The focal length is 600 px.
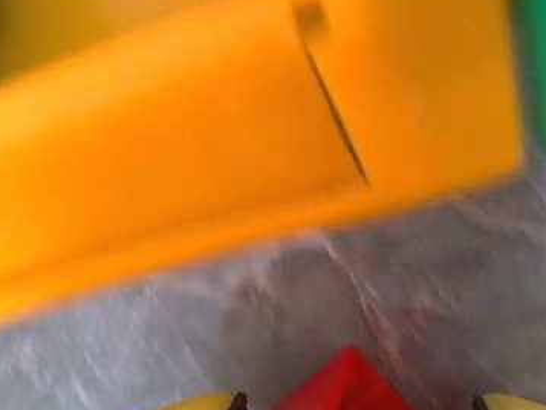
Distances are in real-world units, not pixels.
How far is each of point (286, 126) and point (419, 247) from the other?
4.5 cm

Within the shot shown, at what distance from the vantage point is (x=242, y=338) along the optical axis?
102mm

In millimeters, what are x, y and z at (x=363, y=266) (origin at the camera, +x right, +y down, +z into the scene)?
(14, 10, 94)

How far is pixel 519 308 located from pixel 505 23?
58 mm

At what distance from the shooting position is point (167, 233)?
0.216 feet

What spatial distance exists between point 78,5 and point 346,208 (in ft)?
0.208

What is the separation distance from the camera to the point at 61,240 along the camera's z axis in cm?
6.6

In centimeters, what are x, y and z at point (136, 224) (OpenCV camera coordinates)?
(-1.4, 0.2, 6.5)

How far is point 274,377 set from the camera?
0.331 feet

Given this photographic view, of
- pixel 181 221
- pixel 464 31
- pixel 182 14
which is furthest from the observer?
pixel 182 14

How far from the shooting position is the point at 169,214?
6.4 centimetres

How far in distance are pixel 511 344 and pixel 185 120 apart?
6.4 cm

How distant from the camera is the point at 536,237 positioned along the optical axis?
0.281 feet

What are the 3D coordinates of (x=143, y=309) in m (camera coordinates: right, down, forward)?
(-0.022, 0.018, 0.107)

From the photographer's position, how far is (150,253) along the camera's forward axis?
0.067 meters

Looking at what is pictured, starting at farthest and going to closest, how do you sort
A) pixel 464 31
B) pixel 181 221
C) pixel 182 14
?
pixel 182 14 → pixel 181 221 → pixel 464 31

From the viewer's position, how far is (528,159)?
0.085m

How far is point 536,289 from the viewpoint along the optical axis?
87 mm

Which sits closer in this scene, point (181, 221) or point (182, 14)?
point (181, 221)

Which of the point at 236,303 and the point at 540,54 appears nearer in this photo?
the point at 540,54

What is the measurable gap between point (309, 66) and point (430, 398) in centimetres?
6.6

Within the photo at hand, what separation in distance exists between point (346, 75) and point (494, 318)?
0.058 metres
